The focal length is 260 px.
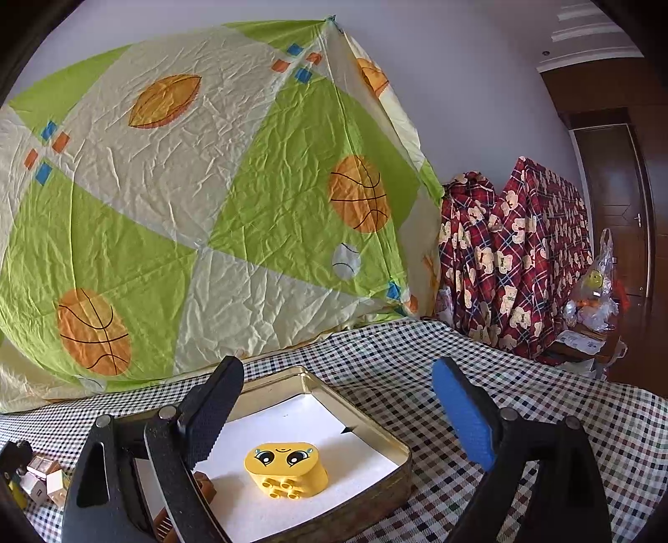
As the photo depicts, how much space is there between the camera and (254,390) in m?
0.28

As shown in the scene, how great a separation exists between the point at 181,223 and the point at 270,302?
0.20 metres

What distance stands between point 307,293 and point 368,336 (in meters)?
0.13

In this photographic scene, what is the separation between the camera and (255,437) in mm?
232

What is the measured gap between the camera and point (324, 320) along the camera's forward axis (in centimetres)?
47.1

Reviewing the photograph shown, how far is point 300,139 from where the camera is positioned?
1.382ft

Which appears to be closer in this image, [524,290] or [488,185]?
[524,290]

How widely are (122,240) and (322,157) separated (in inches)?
15.18

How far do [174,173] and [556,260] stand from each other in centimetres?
95.4

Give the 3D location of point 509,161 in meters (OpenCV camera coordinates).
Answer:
(0.695, -0.504, 0.765)

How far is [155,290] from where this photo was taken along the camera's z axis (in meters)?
0.33

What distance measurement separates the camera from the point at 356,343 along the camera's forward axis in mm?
421

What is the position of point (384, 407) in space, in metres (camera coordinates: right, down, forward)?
(0.054, 0.136, 0.265)

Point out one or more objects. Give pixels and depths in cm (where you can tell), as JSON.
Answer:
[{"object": "tray", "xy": [363, 430], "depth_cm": 20.3}, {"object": "red bear-print cloth", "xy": [514, 255], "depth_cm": 54.9}, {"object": "wooden door", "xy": [618, 234]}, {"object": "yellow face brick", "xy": [287, 468], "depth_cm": 15.3}, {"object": "plastic bag", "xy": [593, 301]}]

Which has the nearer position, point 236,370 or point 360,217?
point 236,370

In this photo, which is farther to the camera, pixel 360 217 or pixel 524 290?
pixel 524 290

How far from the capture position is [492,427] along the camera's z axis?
6.1 cm

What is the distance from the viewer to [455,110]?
614 millimetres
